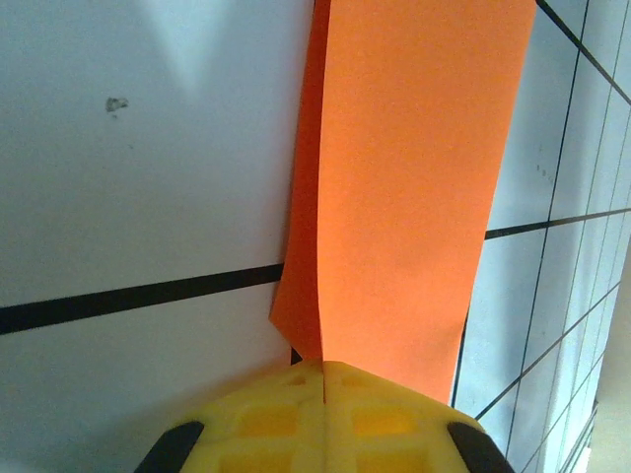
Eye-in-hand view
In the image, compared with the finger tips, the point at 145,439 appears lower.
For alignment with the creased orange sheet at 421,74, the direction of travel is right.
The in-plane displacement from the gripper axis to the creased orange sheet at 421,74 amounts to 2.9 cm right and 6.5 cm up.
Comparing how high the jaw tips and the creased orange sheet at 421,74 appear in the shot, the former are lower.
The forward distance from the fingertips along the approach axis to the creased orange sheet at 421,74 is 5.0 cm.
